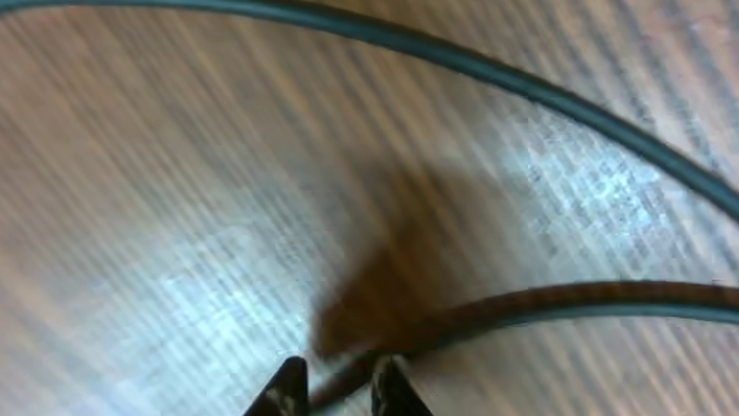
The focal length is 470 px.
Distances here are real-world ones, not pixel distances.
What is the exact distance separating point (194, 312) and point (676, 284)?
0.324ft

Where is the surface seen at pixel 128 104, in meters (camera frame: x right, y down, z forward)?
(-0.048, -0.021, 0.090)

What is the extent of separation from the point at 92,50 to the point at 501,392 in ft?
0.358

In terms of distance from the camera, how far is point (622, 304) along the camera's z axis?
0.305ft

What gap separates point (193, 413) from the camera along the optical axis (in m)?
0.109

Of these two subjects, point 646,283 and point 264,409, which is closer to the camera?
point 264,409

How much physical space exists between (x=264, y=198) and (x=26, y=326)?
0.069 metres

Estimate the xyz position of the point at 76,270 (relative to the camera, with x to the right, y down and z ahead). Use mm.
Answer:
(-66, 14, 101)

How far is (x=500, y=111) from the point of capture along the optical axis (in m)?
0.086

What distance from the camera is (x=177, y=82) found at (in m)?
0.089

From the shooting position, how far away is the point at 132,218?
0.317ft

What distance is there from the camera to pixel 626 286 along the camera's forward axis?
92mm

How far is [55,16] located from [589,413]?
136 millimetres

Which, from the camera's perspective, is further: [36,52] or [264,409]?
[36,52]

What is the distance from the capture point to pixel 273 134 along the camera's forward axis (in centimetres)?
9.0

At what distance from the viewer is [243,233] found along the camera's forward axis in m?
0.095

